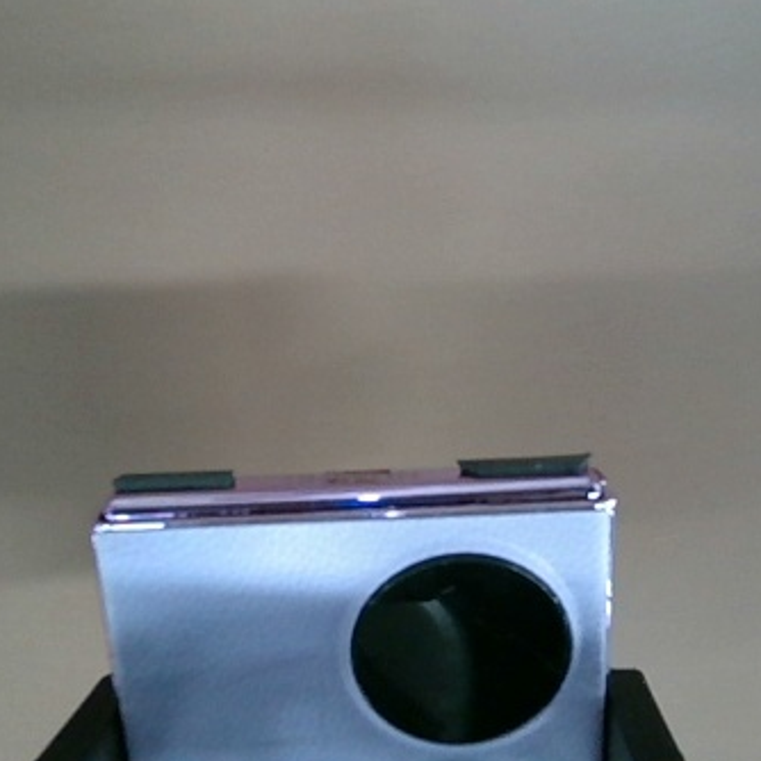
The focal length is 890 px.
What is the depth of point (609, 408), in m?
0.29
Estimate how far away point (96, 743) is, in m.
0.13
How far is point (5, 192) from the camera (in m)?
0.22
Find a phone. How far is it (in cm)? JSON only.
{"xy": [361, 661], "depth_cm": 12.7}
